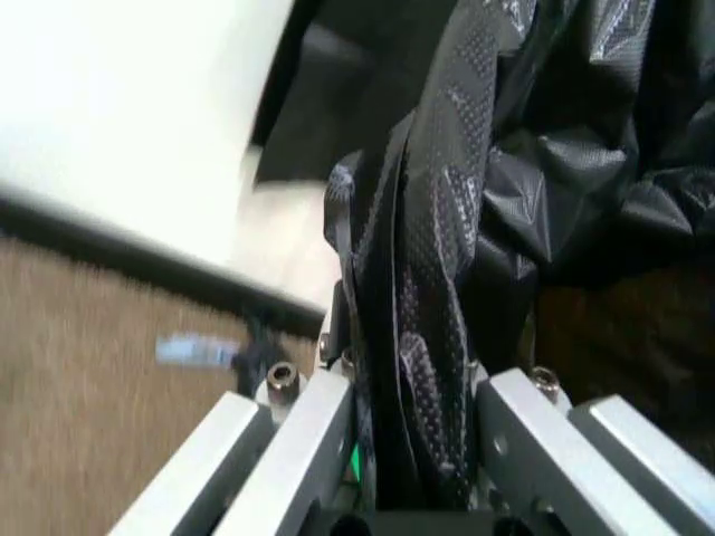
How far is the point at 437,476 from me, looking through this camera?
8.5 centimetres
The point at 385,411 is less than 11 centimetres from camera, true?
yes
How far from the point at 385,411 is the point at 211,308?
42.2 centimetres
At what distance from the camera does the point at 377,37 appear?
29.5 centimetres
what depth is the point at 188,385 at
40.9 centimetres
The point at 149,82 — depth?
31.9 centimetres
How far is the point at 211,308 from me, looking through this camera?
46.6 centimetres
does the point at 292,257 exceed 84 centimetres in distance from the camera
no
